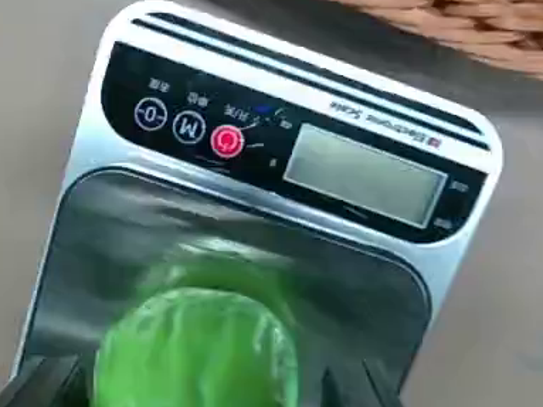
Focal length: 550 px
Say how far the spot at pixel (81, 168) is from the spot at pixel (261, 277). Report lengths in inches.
About 3.0 inches.
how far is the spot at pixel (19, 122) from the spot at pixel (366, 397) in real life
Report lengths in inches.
I'd say 6.7 inches.
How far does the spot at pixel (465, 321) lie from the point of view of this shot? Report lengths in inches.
The depth is 9.0 inches.
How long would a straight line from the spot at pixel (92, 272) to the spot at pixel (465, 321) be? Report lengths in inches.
approx 5.9 inches
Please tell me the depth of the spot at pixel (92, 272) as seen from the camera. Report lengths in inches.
I'd estimate 7.9 inches.
